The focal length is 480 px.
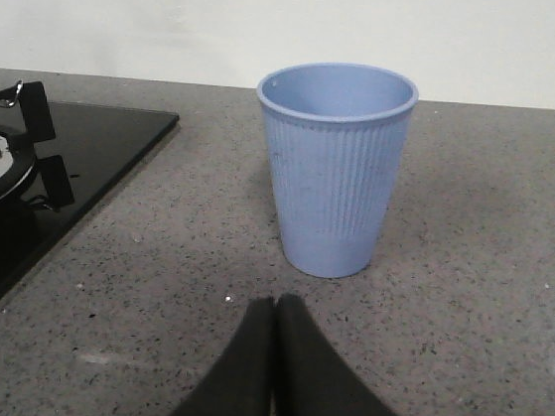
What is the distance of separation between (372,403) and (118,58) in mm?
571

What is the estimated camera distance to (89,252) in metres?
0.308

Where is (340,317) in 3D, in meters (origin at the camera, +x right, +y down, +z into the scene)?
(0.033, 0.058, 0.259)

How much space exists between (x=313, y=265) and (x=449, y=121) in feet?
0.854

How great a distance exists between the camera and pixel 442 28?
0.470 m

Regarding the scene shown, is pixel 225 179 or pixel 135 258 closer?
pixel 135 258

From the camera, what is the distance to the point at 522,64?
469 mm

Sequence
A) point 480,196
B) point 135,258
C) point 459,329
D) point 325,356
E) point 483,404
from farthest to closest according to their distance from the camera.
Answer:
point 480,196, point 135,258, point 459,329, point 483,404, point 325,356

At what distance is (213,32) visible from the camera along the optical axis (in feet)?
1.726

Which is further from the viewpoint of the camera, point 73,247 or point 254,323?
point 73,247

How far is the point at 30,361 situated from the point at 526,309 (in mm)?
255

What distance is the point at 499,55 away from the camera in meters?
0.470

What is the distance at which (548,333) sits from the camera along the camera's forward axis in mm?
250

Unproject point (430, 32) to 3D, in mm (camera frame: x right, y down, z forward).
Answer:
(149, -171, 474)

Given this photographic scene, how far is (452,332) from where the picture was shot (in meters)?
0.251

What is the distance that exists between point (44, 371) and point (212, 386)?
0.642ft

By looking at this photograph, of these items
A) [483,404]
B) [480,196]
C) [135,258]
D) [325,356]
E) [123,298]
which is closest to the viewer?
[325,356]

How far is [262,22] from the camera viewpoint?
509 mm

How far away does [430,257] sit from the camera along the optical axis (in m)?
0.300

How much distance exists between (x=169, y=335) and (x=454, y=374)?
0.140 meters

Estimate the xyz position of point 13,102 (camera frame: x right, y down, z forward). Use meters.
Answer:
(-0.202, -0.081, 0.376)

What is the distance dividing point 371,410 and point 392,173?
0.642 feet

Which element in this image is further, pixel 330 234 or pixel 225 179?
pixel 225 179
